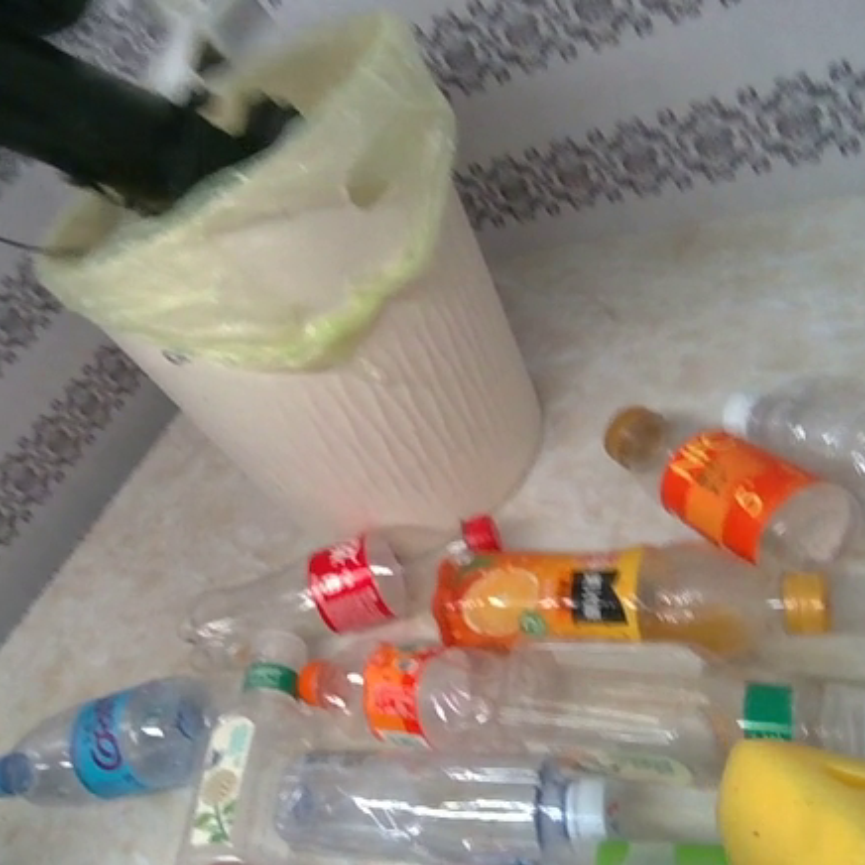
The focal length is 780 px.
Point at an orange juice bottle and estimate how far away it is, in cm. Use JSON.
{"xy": [685, 594], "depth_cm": 39.1}
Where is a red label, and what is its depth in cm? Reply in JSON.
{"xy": [342, 580], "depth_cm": 51.6}
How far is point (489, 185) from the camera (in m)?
0.75
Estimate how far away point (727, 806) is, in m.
0.09
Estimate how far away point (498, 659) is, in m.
0.43
